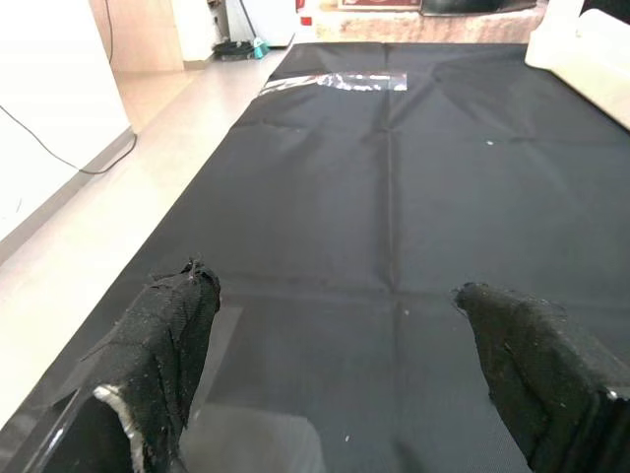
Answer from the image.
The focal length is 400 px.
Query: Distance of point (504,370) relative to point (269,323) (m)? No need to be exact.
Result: 0.15 meters.
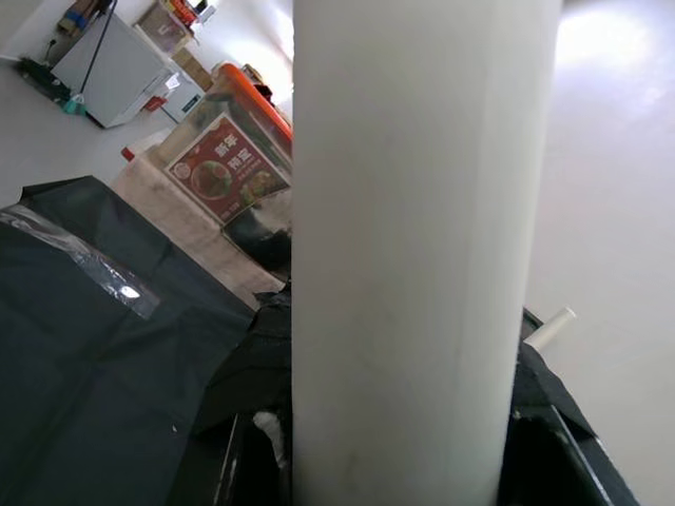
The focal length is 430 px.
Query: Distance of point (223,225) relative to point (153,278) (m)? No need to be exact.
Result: 0.49 meters.
